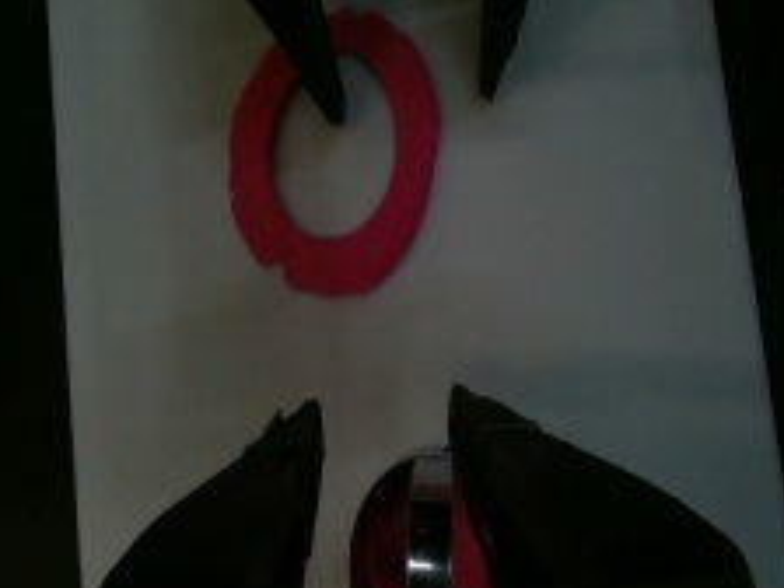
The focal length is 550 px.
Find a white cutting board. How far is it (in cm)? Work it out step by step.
Pixel: (579, 264)
Edge pixels: (70, 364), (755, 325)
Apparent span = √((755 − 70)² + (364 − 325)²) = 686 px
Actual span ≈ 25.7 cm
Depth = focal length × actual span / apparent span = 550 × 25.7 / 686 = 20.6 cm
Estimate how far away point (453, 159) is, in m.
0.20
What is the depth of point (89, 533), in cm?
22.1
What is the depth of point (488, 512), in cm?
11.9
